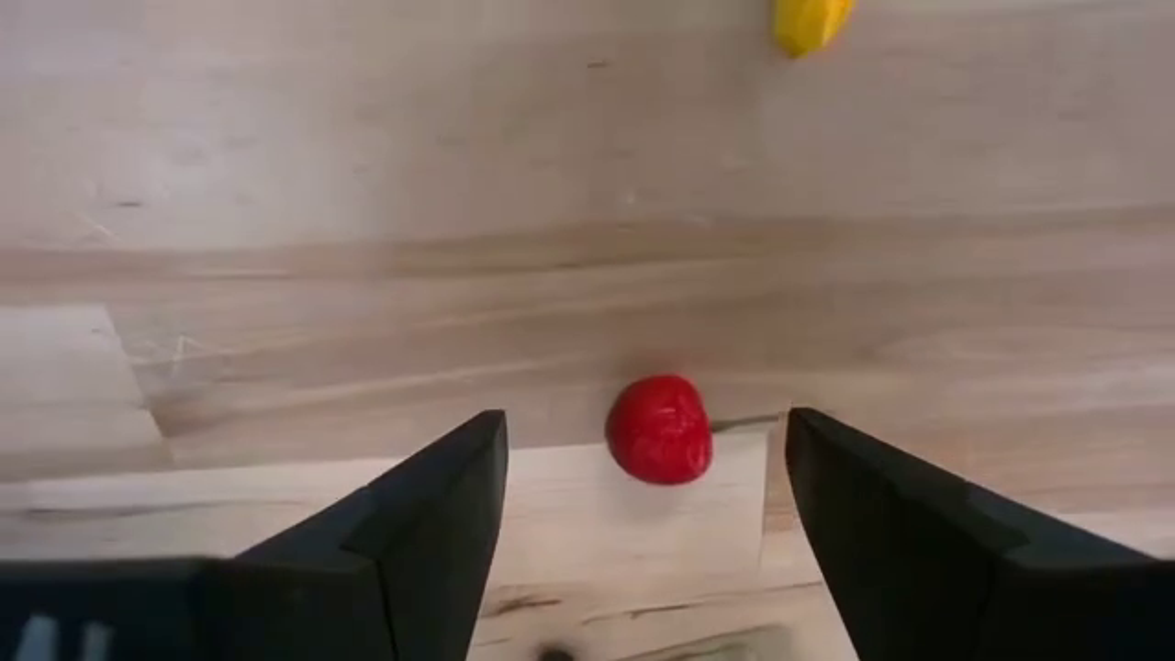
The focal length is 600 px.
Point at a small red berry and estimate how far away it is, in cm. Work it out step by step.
Position in the image: (660, 428)
Edge pixels: (662, 486), (700, 395)
Size in pixels = sqrt((700 - 662)^2 + (486 - 395)^2) = 99 px
Actual size: about 2.1 cm
Distance from the camera = focal length * actual size / size in pixels = 600 * 2.1 / 99 = 12.7 cm
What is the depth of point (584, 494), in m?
0.150
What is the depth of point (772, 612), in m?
0.169
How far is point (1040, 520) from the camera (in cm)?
6.5
